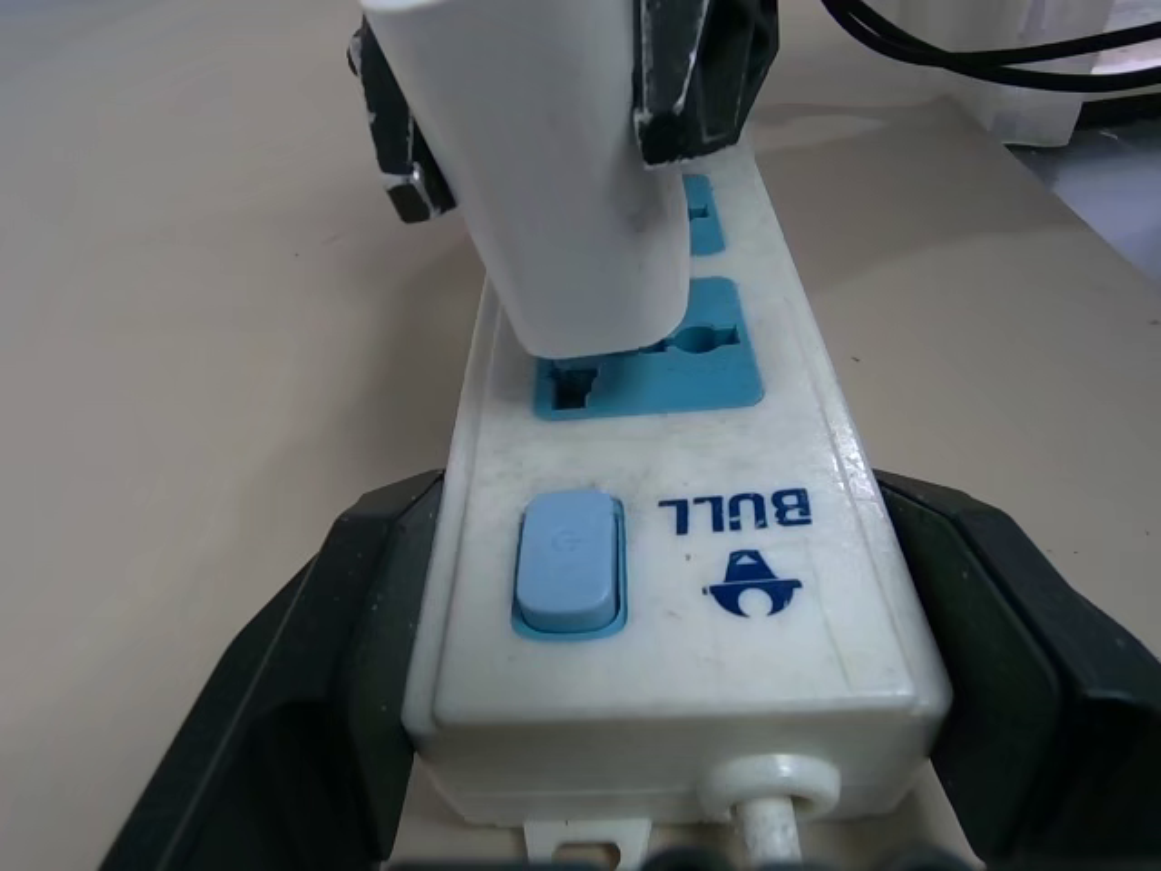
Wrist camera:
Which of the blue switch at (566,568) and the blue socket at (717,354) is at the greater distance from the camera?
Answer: That would be the blue socket.
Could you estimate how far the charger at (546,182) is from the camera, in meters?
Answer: 0.071 m.
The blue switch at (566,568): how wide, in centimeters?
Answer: I'd say 1.2 cm.
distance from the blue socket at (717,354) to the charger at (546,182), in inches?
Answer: Just about 1.8 in.
